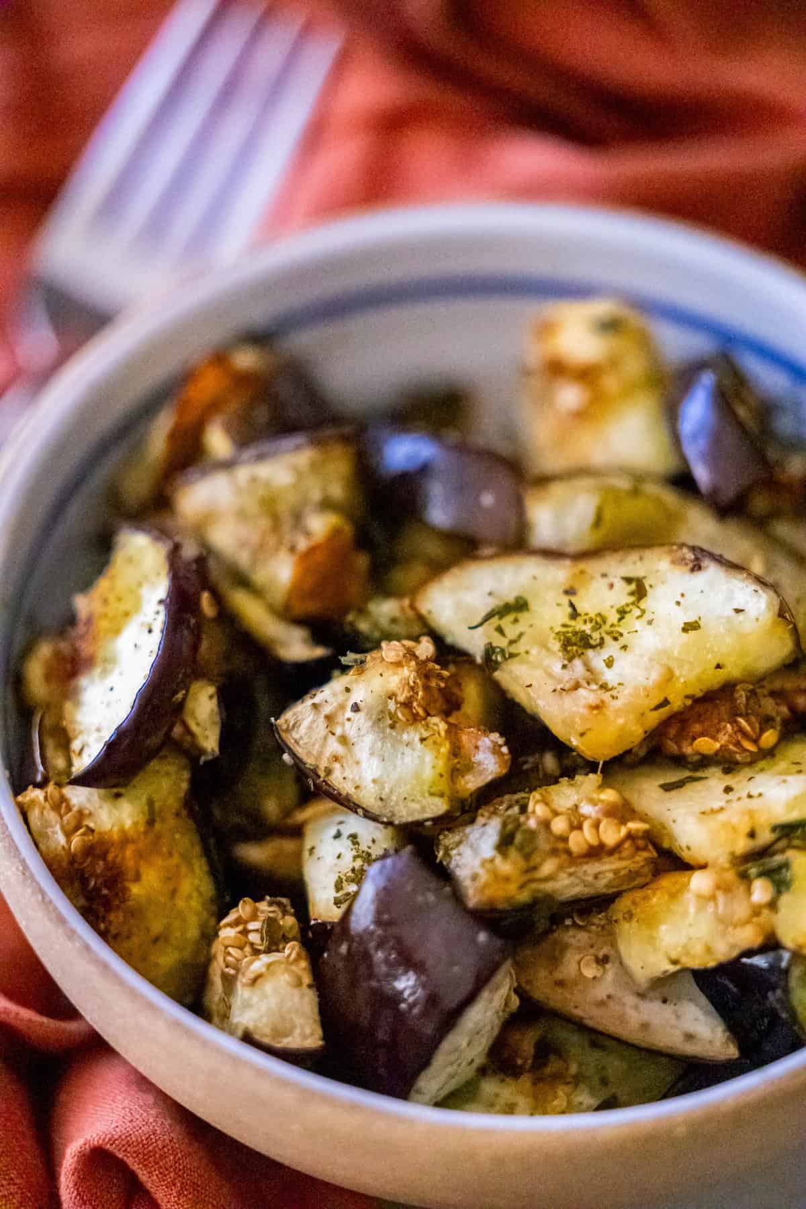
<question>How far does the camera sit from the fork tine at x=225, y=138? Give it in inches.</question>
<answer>12.8</answer>
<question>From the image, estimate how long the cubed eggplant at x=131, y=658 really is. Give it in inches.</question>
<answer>1.3</answer>
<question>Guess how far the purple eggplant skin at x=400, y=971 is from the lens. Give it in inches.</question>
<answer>7.9</answer>
